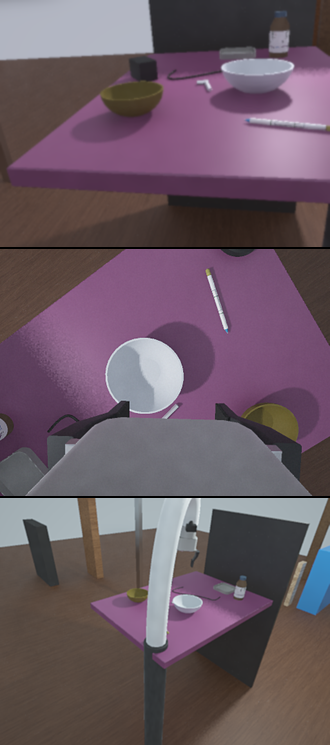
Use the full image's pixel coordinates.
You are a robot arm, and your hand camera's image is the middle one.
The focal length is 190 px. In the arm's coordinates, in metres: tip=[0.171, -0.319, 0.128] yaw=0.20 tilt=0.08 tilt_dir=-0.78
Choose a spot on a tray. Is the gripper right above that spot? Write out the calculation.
Tray: pixel (17, 473)
Where the gripper would land: (167, 366)
Error right in the picture ≈ -0.312 m
Error up in the picture ≈ -0.230 m
Picture right, in the arm's axes = (cos(yaw), sin(yaw)) = (cos(0.20), sin(0.20)) = (0.980, 0.199)
Picture up, in the arm's axes = (-sin(yaw), cos(yaw)) = (-0.199, 0.980)
Move = error right * picture right + error up * picture up = -0.312 * (0.980, 0.199) + (-0.230) * (-0.199, 0.980) = (-0.260, -0.287) m
Goal = tip + move = (0.171, -0.319) + (-0.260, -0.287) = (-0.089, -0.606) m
Length of the move = sqrt((-0.260)^2 + (-0.287)^2) = 0.387 m
Lined up (within 0.02 m)? 0.387 >= 0.02, so no
